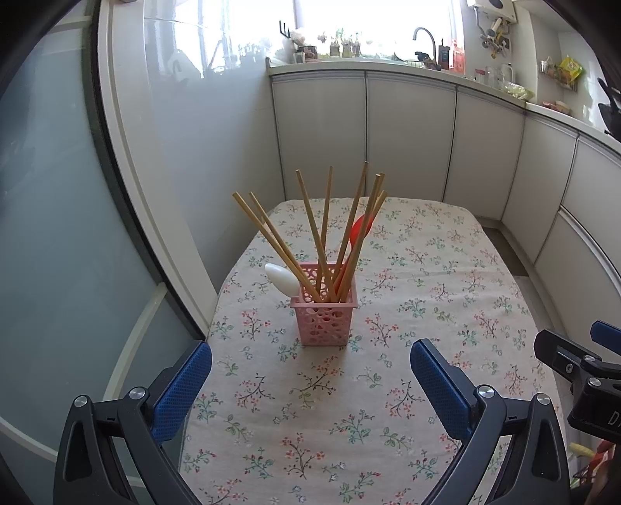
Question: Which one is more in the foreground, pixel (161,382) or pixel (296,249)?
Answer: Pixel (161,382)

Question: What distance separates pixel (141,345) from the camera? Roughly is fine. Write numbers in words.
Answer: Twenty-three centimetres

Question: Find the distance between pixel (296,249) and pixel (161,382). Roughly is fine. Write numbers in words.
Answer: Forty-six centimetres

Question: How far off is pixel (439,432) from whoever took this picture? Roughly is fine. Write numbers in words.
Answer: Twenty-three centimetres

